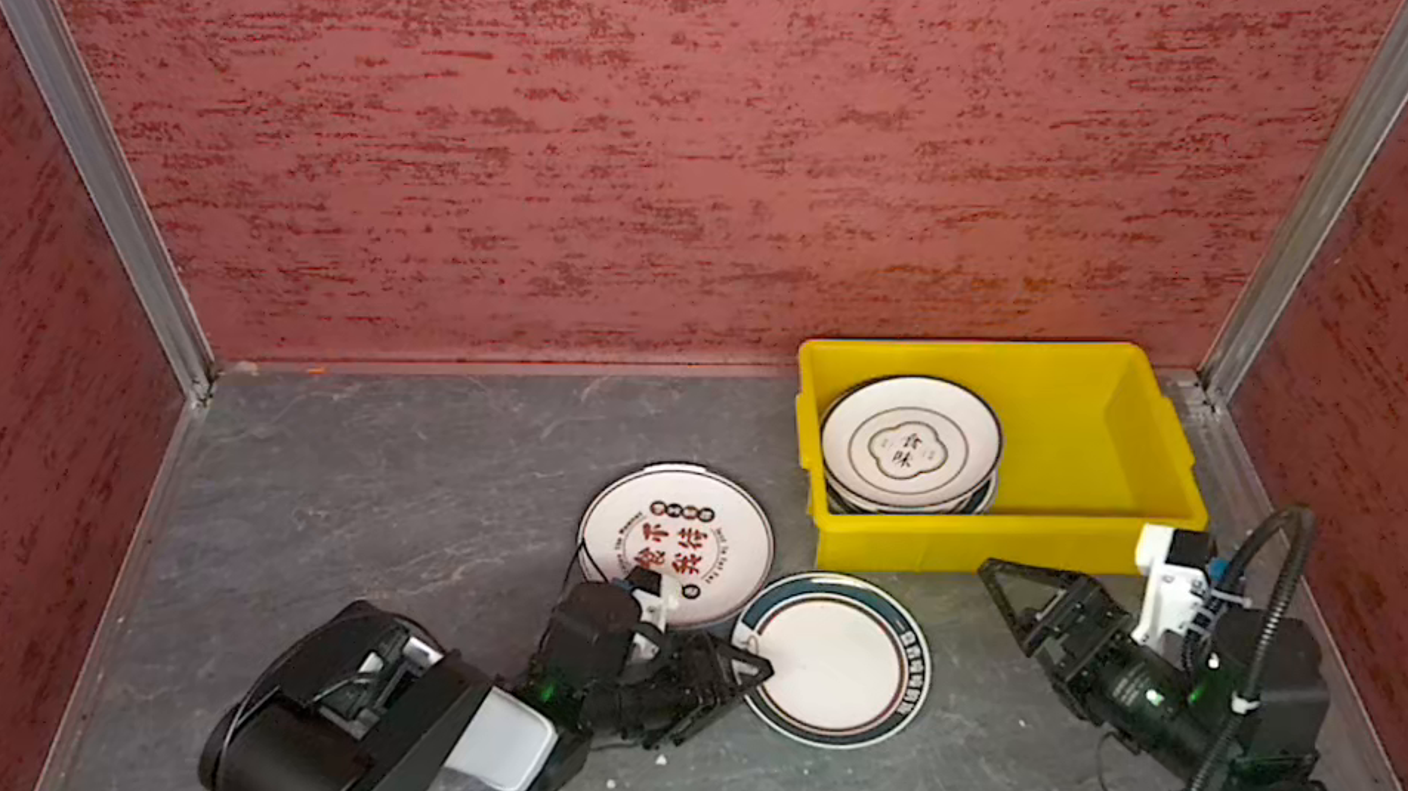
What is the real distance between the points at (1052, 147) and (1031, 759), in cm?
58.8
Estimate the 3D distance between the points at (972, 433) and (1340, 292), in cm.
39.7
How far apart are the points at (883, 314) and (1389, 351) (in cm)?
48.9
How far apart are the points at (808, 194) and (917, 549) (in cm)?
37.6
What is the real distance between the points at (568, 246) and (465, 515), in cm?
30.6
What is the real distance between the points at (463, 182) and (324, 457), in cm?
33.3
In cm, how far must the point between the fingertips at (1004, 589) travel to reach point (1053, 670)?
10.8
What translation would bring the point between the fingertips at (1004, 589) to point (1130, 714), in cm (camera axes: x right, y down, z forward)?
4.7, 7.0, -11.0
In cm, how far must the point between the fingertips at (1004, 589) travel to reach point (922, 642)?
21.0
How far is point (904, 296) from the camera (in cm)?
120.0
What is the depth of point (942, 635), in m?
1.03
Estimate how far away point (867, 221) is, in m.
1.12
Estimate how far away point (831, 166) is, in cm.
106.6
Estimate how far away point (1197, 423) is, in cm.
124.2
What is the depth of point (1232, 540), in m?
1.10
